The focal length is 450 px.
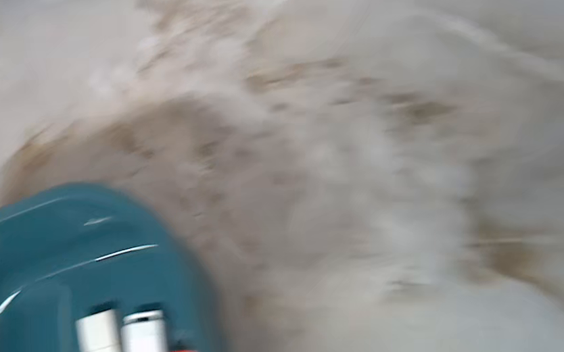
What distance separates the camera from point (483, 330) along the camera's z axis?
7.35 inches

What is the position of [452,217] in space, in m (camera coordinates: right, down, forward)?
(0.062, 0.016, 0.196)

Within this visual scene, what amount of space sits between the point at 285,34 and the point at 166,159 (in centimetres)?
7.7

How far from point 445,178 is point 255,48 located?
97 millimetres

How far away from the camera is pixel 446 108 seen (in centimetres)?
20.5

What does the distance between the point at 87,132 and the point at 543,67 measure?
20.0 centimetres

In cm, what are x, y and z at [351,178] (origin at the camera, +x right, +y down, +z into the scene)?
(2.6, 0.2, 20.5)

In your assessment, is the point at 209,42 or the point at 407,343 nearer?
the point at 407,343

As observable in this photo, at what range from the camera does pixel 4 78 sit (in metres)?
0.251

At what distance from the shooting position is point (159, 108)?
0.747 feet

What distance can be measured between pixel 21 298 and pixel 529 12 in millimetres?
257

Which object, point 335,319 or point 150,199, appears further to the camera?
point 150,199

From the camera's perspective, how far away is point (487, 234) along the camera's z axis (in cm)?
19.3

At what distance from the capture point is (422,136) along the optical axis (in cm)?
20.4

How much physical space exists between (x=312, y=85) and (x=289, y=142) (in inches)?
1.00

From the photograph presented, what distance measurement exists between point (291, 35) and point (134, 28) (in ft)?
0.276

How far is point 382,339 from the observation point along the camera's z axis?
191 millimetres

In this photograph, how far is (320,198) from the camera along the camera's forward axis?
0.674 ft

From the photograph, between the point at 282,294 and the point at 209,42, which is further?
the point at 209,42

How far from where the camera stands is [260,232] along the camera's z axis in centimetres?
20.7

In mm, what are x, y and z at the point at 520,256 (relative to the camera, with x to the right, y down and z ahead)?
(82, 29, 190)
